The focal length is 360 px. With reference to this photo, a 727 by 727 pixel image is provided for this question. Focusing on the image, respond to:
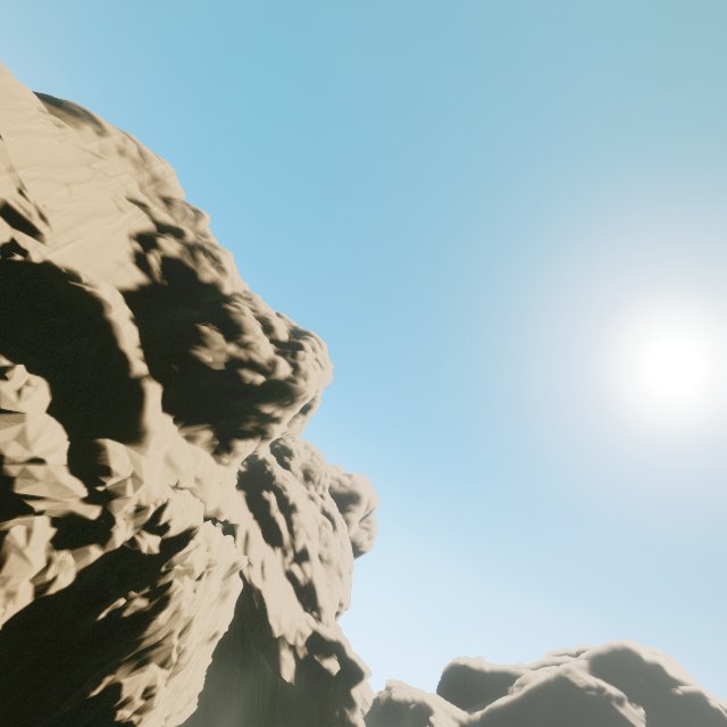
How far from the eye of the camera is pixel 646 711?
6272cm

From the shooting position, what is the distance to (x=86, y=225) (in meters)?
23.9

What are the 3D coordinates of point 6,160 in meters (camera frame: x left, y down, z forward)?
(18.73, -10.63, 19.06)

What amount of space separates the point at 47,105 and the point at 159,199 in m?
9.40

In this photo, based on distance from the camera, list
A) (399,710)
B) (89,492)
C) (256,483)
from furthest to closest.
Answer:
(399,710)
(256,483)
(89,492)

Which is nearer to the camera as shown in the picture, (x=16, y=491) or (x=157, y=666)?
(x=16, y=491)

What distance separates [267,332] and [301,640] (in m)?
30.4

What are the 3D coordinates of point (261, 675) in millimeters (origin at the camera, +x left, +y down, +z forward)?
(9684, 29702, 34625)

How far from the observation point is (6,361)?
57.5 feet

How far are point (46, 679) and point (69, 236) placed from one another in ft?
73.8

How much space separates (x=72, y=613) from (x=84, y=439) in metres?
7.88

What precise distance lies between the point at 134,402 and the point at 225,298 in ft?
46.1

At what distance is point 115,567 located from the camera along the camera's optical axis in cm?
1823

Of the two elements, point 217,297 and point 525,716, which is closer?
point 217,297

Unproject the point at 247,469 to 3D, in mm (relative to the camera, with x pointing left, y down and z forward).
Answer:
(15946, 14545, 49781)

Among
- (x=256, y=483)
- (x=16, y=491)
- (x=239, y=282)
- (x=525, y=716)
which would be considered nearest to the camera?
(x=16, y=491)

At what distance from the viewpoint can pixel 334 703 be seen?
35.2 metres

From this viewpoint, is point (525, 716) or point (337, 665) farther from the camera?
point (525, 716)

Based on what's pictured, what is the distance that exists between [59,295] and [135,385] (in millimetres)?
6226

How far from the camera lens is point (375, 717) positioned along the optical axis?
74438mm

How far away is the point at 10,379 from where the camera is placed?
675 inches

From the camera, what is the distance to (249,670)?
109 ft

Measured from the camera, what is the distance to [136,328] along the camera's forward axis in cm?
2259
